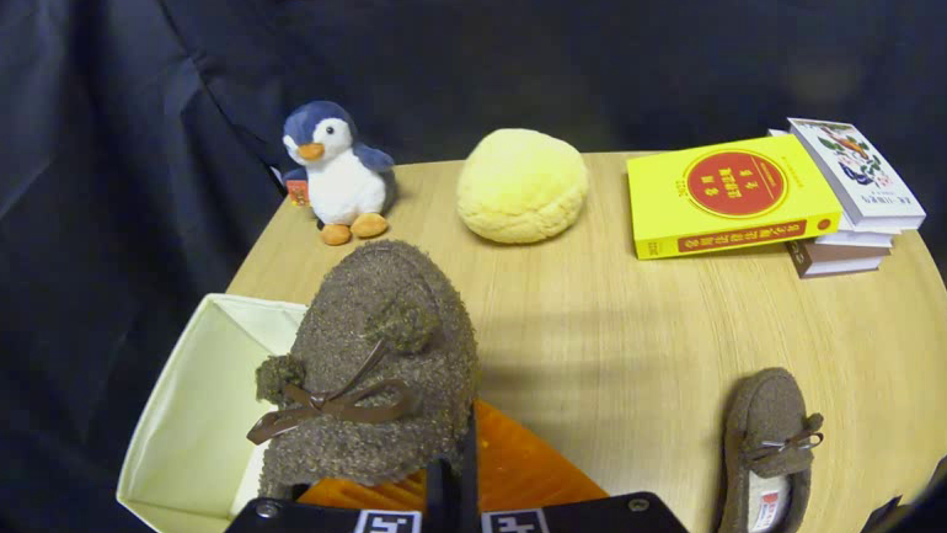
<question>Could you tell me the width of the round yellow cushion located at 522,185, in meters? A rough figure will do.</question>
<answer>0.16 m</answer>
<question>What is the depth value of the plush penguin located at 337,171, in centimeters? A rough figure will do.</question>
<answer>54 cm</answer>
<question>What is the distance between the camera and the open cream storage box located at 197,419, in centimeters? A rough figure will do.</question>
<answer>29 cm</answer>
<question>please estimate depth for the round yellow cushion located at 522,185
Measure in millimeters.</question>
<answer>453 mm</answer>
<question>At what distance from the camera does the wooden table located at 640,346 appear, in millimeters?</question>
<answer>377 mm</answer>
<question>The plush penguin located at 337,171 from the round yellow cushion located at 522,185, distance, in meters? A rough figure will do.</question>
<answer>0.26 m</answer>
